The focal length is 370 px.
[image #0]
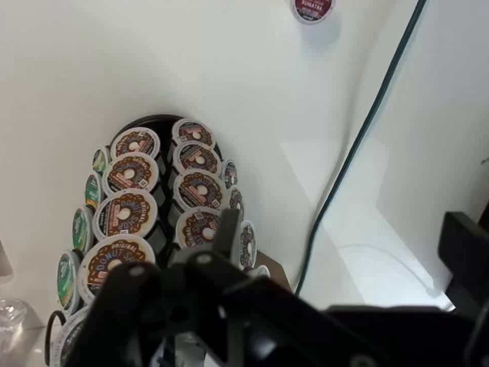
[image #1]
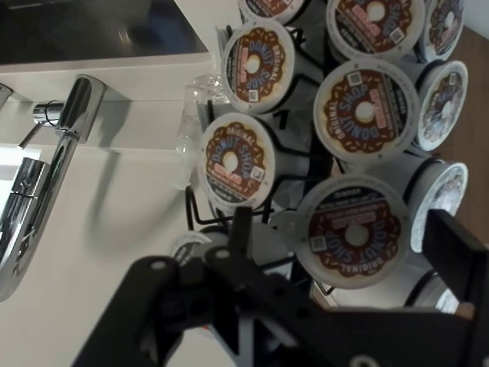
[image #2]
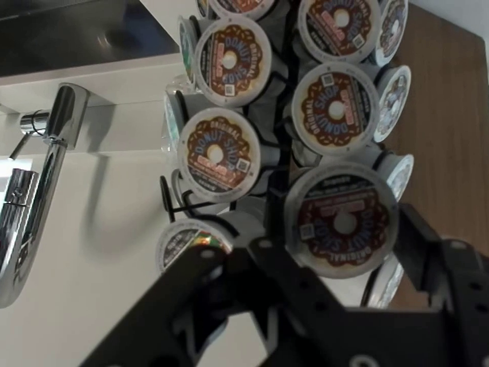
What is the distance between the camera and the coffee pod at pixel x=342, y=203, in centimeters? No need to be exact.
15 centimeters
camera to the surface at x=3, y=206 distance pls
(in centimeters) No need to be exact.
47 centimeters
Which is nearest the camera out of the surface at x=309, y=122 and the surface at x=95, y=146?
The surface at x=309, y=122
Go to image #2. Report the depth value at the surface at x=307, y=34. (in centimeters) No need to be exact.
19 centimeters
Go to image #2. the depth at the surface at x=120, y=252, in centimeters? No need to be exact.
69 centimeters
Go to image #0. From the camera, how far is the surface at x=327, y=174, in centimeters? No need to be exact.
56 centimeters
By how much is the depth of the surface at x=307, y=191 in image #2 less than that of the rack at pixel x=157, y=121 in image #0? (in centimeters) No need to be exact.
29 centimeters
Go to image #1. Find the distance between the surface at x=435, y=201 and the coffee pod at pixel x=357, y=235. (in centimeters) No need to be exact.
5 centimeters
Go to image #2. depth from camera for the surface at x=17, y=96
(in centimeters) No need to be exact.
78 centimeters
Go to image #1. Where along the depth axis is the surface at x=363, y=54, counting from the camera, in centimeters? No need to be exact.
19 centimeters
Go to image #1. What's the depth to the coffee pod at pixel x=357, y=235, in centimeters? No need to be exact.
16 centimeters
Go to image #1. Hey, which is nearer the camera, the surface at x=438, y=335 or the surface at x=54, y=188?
The surface at x=438, y=335
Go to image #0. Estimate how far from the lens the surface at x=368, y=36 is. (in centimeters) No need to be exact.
46 centimeters
